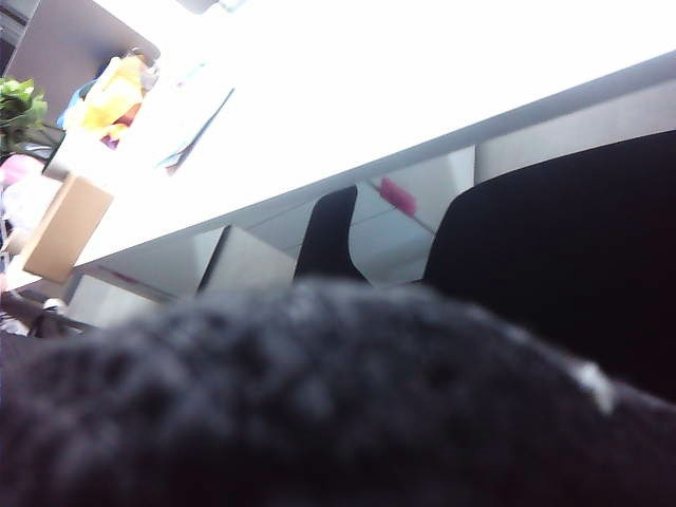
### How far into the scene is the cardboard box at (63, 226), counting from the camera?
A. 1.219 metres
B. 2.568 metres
A.

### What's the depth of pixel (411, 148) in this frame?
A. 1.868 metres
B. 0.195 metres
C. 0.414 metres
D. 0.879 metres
C.

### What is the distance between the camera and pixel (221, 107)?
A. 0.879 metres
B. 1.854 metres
A.

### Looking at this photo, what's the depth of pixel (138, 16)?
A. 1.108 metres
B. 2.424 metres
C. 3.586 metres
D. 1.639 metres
D.

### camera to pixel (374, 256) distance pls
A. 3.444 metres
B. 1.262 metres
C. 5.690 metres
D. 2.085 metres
B.

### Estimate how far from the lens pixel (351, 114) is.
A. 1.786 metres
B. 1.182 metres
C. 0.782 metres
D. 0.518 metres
D.

